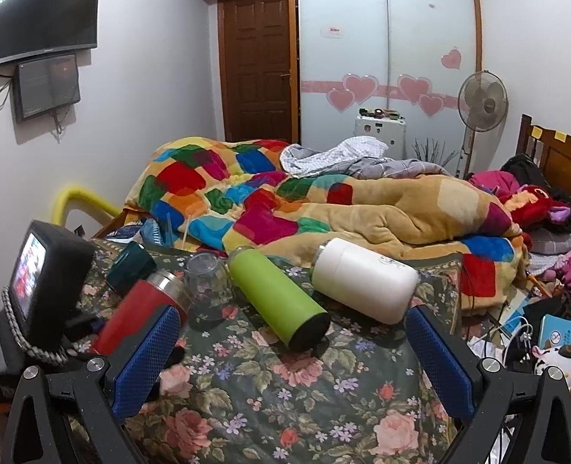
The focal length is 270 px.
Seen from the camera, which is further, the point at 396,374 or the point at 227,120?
the point at 227,120

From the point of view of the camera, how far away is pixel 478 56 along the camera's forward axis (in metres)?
1.394

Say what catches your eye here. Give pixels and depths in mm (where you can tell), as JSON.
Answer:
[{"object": "dark teal cup", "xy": [131, 263], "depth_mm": 400}, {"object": "patchwork quilt", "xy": [298, 205], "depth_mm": 814}, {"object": "red cup", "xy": [142, 305], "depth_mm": 201}, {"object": "green bottle", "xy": [281, 296], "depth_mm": 327}, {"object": "cloth", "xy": [281, 414], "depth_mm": 253}, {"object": "clear glass", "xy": [209, 283]}]

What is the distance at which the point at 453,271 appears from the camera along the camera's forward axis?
470 millimetres

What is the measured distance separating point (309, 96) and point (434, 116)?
104.4 centimetres

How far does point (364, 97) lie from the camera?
1883mm

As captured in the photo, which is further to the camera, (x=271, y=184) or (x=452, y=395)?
(x=271, y=184)

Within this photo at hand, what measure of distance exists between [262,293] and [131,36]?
6.630 feet

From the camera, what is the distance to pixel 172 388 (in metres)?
0.277

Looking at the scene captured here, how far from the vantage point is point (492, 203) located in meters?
0.593

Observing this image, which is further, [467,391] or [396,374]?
[396,374]

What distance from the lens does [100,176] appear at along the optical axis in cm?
135.4

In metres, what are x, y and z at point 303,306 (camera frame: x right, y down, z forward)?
(0.020, 0.087, 0.308)

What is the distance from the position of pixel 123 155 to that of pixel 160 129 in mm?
488

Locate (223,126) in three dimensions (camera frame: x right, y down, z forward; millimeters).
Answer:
(-711, -1208, 2885)

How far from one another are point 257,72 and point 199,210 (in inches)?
91.78

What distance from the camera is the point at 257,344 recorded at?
33.5cm

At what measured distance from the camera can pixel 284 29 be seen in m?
2.164
